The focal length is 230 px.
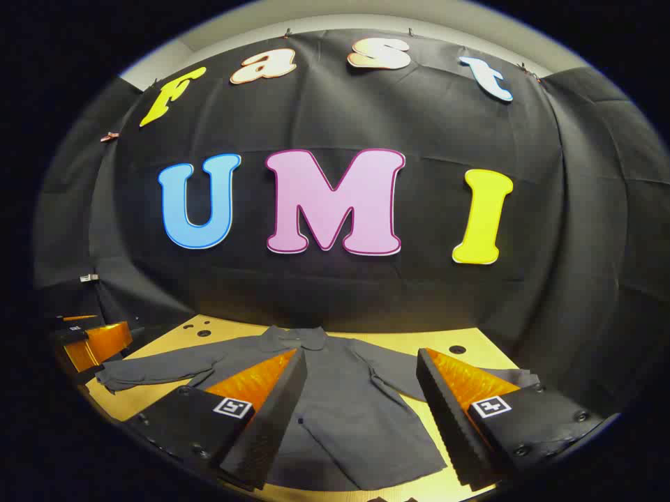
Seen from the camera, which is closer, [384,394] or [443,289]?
[384,394]

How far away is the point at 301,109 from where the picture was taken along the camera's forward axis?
505 mm

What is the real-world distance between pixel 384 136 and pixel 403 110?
0.383ft

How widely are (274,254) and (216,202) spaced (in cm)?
24.5

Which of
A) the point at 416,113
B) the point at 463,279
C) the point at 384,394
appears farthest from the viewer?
the point at 463,279

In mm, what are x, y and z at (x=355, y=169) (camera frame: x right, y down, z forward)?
(49, -240, 541)

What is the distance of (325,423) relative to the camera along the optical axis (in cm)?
30.0

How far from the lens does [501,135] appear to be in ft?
1.55

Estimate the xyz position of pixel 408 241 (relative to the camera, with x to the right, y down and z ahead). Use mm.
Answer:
(201, -30, 587)

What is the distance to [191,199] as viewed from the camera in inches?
21.99

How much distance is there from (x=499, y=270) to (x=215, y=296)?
0.96 meters

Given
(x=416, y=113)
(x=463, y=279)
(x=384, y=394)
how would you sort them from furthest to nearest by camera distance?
(x=463, y=279), (x=416, y=113), (x=384, y=394)

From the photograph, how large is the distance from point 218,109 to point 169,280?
0.65m

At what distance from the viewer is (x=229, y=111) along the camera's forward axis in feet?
1.64

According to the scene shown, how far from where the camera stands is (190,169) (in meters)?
0.53

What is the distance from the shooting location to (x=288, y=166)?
54.5 centimetres

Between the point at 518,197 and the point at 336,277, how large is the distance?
2.146 feet

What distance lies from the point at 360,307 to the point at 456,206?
446 millimetres

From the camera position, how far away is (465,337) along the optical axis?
634mm

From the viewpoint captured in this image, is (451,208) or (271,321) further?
(271,321)

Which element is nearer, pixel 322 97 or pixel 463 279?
pixel 322 97

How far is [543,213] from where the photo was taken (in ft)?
1.71

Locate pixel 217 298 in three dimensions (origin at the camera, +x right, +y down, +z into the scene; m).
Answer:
(-0.409, 0.178, 0.681)
